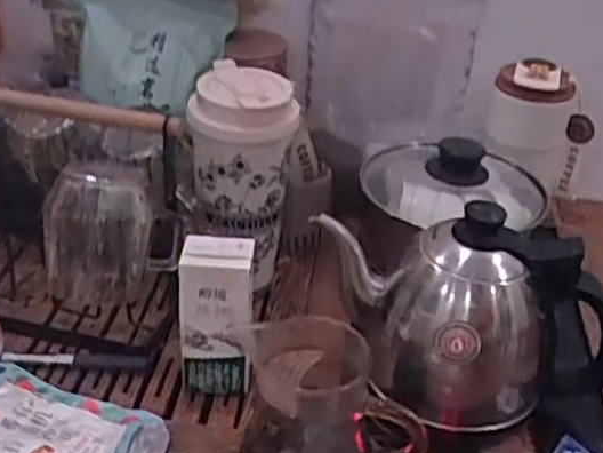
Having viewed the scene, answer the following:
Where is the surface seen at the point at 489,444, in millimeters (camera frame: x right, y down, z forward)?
(137, 158, 590)

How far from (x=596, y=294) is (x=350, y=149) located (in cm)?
36.5

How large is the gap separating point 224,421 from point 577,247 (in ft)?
0.903

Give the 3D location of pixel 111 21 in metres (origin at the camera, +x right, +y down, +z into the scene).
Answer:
(-0.162, -0.175, 0.686)

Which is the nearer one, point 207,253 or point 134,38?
point 207,253

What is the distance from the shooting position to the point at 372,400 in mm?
494

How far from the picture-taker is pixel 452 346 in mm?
541

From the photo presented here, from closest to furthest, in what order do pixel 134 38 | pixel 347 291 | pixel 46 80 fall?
pixel 347 291 < pixel 134 38 < pixel 46 80

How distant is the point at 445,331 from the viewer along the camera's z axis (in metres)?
0.536

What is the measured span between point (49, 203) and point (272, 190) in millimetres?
171

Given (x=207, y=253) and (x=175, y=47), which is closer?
(x=207, y=253)

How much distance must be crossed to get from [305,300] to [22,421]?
10.35 inches

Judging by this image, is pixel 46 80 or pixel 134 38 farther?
pixel 46 80

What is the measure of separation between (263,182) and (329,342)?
15.6 centimetres

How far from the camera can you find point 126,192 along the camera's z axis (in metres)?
0.566

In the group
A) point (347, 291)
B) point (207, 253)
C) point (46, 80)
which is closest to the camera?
point (207, 253)

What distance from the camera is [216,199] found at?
0.633 metres

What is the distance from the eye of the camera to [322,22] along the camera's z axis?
0.712m

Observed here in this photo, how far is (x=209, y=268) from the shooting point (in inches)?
21.41

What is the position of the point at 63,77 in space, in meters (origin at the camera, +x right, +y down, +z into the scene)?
(-0.226, -0.142, 0.763)

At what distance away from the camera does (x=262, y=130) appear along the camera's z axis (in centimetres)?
59.8

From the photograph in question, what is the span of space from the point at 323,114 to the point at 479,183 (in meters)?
0.180

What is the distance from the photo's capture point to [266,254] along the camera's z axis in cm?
68.3
